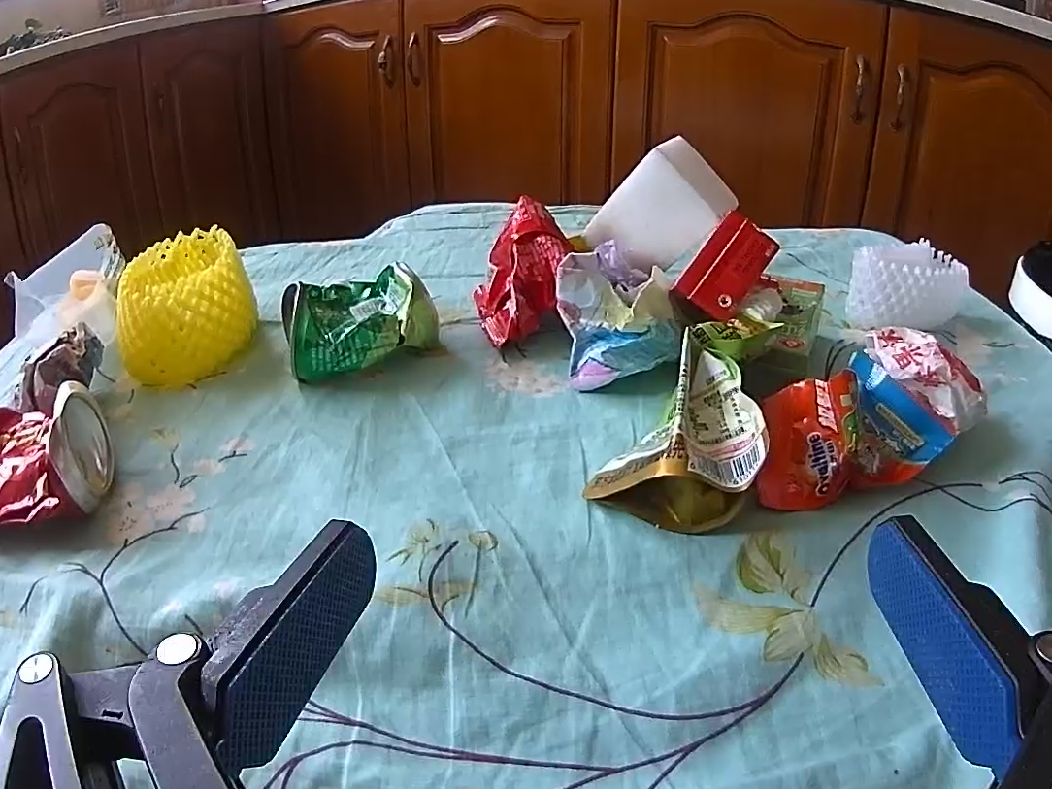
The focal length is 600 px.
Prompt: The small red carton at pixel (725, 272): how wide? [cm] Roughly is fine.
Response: About 3 cm.

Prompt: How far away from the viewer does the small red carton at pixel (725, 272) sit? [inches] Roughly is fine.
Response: About 11 in.

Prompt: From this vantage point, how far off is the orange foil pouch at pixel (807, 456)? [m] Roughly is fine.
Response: About 0.22 m.

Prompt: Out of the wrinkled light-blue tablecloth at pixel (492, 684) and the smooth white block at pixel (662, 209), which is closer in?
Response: The wrinkled light-blue tablecloth.

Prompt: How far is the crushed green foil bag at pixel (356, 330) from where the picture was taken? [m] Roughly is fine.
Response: About 0.28 m.

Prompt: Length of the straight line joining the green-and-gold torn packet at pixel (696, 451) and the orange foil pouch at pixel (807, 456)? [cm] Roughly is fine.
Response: About 5 cm.

